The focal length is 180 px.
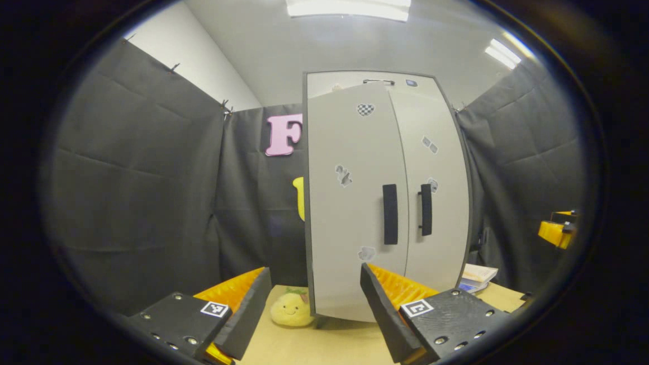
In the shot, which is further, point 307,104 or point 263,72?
point 263,72

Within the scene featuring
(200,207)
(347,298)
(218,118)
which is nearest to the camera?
(347,298)

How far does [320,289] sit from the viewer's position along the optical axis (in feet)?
1.616

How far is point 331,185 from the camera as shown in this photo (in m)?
0.527

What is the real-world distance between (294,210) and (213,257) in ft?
2.197

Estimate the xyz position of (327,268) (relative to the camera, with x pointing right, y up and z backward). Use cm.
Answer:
(1.1, -30.3, -49.6)

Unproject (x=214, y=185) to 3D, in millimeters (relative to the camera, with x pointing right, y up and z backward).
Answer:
(-773, -24, -1096)

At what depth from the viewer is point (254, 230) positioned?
1.059 meters

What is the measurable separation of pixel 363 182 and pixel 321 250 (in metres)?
0.265

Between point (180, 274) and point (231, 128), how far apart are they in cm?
125.5

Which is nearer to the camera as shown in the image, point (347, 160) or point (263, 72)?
point (347, 160)

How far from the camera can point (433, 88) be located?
1.825 feet

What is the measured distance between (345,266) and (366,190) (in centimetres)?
26.6

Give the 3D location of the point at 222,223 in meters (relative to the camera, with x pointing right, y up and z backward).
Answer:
(-0.689, -0.323, -1.046)

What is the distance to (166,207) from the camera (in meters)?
0.656

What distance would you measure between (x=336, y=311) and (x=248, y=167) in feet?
3.639

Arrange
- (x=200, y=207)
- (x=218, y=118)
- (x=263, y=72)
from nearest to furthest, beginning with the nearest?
(x=200, y=207) → (x=218, y=118) → (x=263, y=72)

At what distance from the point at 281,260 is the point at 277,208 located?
39.0cm

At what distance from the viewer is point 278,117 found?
1287 mm

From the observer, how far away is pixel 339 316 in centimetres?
45.6

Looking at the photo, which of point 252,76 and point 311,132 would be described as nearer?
point 311,132

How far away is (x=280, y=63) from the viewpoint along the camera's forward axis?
2.106m

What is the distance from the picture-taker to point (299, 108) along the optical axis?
131.9 centimetres
